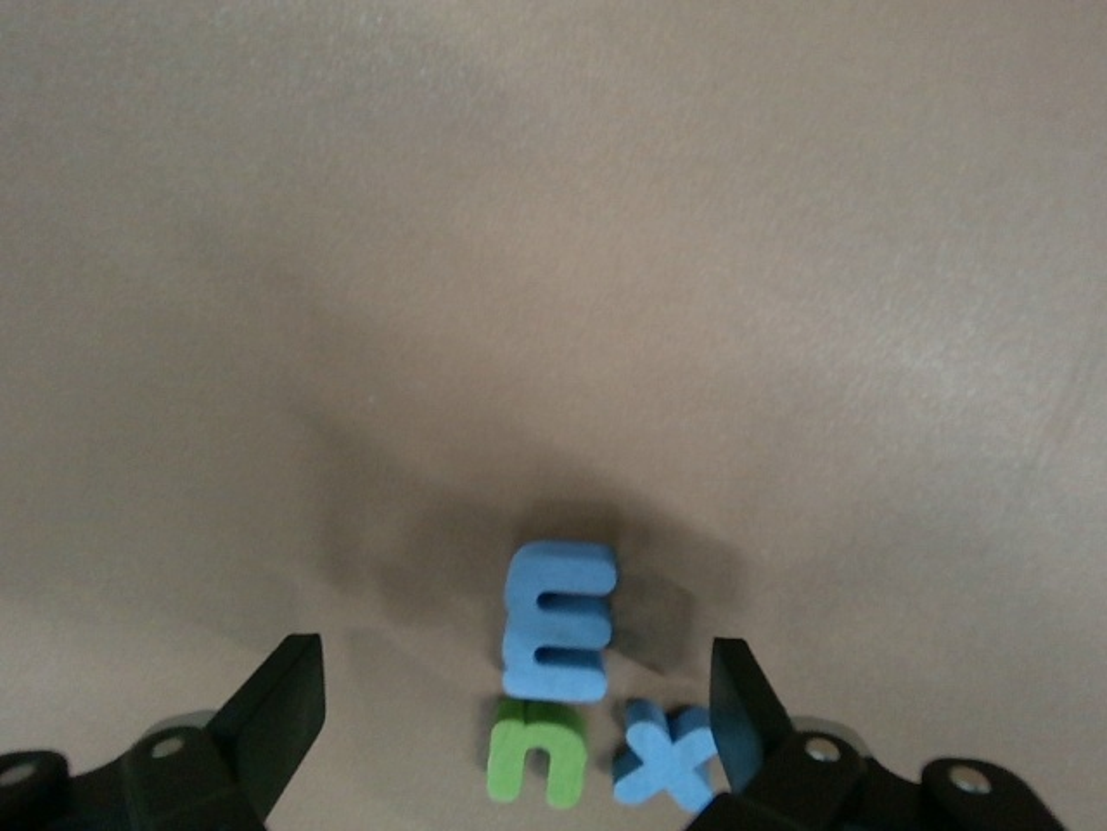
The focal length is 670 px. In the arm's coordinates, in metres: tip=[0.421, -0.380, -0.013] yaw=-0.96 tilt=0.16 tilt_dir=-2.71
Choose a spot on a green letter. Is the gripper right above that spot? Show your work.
Green letter: pixel (543, 726)
Going straight down, the gripper lands at: (516, 676)
Offset right in the image ≈ 0.007 m
Offset up in the image ≈ -0.005 m
Image right, in the arm's axes = (cos(yaw), sin(yaw)) = (cos(-0.96), sin(-0.96)) = (0.574, -0.819)
Image up, in the arm's axes = (-sin(yaw), cos(yaw)) = (0.819, 0.574)
Move = offset right × image right + offset up × image up = 0.007 × (0.574, -0.819) + (-0.005) × (0.819, 0.574) = (0.000, -0.009) m
New position = tip + move = (0.421, -0.380) + (0.000, -0.009) = (0.421, -0.389) m
Distance to move = √(0.000² + (-0.009)²) = 0.009 m
Lined up (within 0.02 m)? 0.009 < 0.02, so yes
